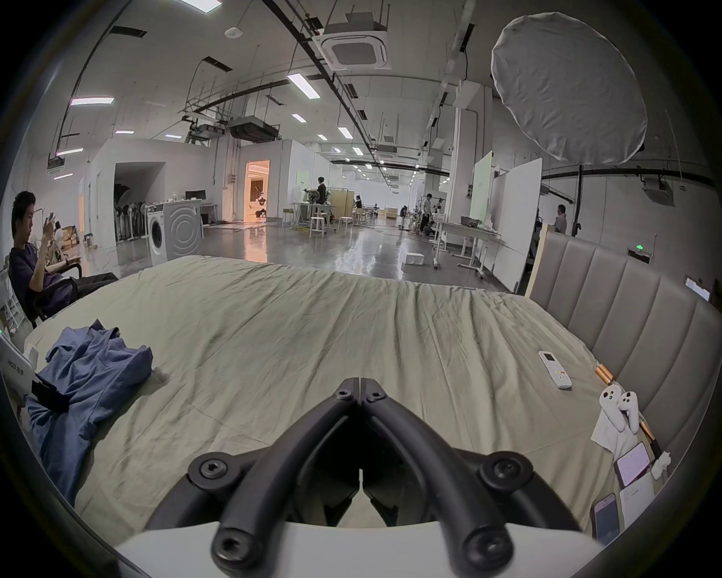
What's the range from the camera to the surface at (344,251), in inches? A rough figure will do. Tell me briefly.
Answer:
The surface at (344,251) sits 146 inches from the camera.
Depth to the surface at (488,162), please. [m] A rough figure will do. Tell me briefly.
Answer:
The distance between the lens and the surface at (488,162) is 2.91 metres.
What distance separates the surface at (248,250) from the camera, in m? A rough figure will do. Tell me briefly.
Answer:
The surface at (248,250) is at a depth of 3.36 metres.
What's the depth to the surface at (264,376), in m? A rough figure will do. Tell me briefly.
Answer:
The estimated depth of the surface at (264,376) from the camera is 0.34 metres.
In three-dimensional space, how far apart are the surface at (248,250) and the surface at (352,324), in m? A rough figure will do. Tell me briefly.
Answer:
Measured in 3D, the distance from the surface at (248,250) to the surface at (352,324) is 3.51 metres.
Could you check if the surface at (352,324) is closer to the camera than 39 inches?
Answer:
yep
